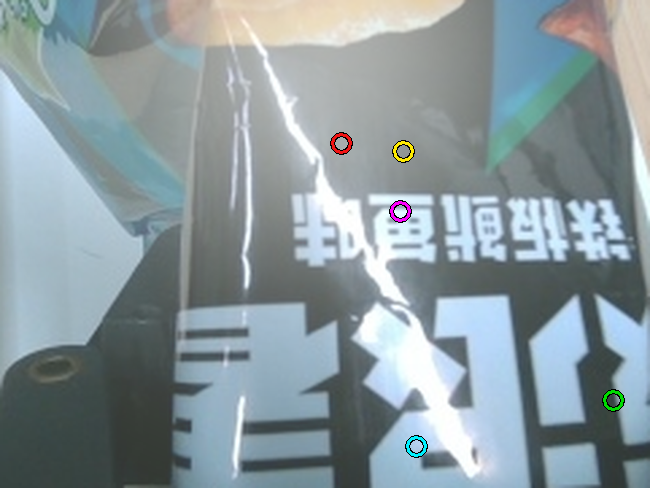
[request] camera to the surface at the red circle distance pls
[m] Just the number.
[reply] 0.063
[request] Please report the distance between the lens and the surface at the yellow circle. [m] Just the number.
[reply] 0.064
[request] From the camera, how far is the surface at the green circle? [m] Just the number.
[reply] 0.065
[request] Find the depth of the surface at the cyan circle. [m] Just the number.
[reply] 0.061
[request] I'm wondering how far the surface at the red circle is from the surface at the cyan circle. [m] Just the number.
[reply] 0.032
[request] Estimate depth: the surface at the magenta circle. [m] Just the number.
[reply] 0.064
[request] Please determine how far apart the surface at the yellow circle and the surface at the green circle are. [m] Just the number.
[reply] 0.036
